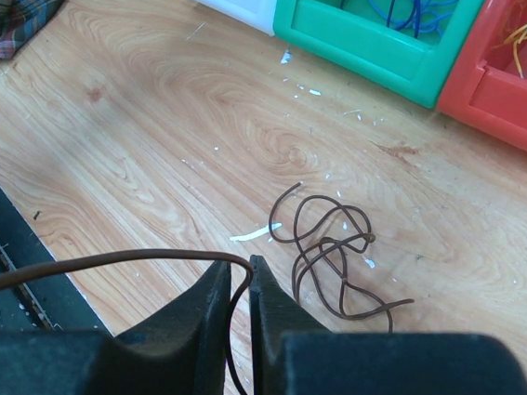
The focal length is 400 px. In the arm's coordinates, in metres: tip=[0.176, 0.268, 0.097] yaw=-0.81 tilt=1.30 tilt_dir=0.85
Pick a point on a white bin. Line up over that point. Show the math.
White bin: pixel (256, 11)
Spot straight below the gripper: (295, 309)
Offset right in the picture ≈ -0.010 m
Offset up in the picture ≈ 0.194 m
Picture right, in the arm's axes = (cos(yaw), sin(yaw)) = (cos(-0.81), sin(-0.81)) = (0.689, -0.724)
Picture up, in the arm's axes = (-sin(yaw), cos(yaw)) = (0.724, 0.689)
Move = offset right × picture right + offset up × picture up = -0.010 × (0.689, -0.724) + 0.194 × (0.724, 0.689) = (0.134, 0.141) m
New position = tip + move = (0.176, 0.268) + (0.134, 0.141) = (0.310, 0.409) m
Length of the move = √(0.134² + 0.141²) = 0.195 m
Lined up before moving (within 0.02 m)? 0.195 ≥ 0.02, so no
